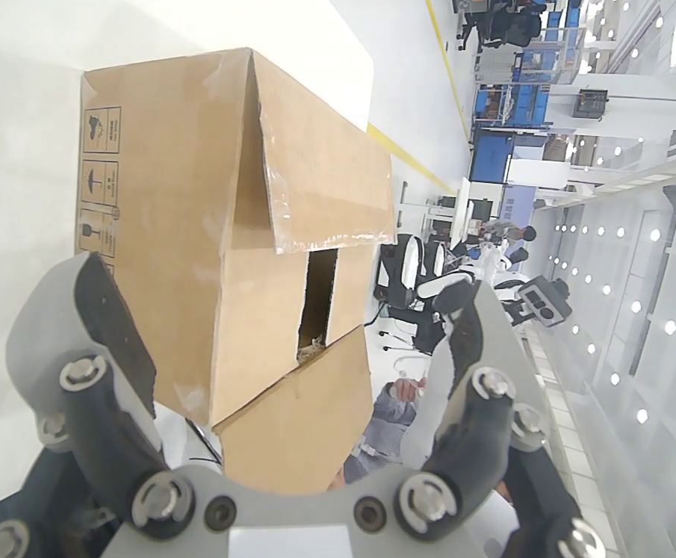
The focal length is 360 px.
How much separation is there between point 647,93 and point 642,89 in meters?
0.12

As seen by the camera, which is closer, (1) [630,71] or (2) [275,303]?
(2) [275,303]

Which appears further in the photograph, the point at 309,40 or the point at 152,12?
the point at 309,40

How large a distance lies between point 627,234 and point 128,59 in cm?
897.3

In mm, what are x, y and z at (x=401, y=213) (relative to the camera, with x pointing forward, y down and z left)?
(3754, -682, -654)

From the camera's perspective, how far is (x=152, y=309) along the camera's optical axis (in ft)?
0.77

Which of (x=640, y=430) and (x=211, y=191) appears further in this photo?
(x=640, y=430)

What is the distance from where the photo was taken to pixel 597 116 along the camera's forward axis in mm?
6715

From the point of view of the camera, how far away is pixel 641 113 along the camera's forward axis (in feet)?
21.36

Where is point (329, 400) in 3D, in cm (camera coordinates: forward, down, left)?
(37.7, 12.6, 0.9)

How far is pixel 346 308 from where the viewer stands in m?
0.42

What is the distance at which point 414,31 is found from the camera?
118.09 inches

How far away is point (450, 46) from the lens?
434.8 cm

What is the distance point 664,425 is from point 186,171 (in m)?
8.89

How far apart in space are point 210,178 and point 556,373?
29.675ft

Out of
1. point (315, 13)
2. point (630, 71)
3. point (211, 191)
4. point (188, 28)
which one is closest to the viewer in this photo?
point (211, 191)

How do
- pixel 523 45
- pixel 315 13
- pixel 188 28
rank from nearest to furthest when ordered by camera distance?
pixel 188 28 < pixel 315 13 < pixel 523 45

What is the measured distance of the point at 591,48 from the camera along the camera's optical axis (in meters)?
6.46

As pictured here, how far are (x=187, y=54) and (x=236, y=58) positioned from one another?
20.2cm

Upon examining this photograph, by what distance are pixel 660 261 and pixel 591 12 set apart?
4.73m

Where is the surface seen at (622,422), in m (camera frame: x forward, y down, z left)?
(7.052, 2.720, -5.394)

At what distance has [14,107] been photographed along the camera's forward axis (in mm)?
211

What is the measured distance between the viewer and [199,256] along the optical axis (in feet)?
0.69
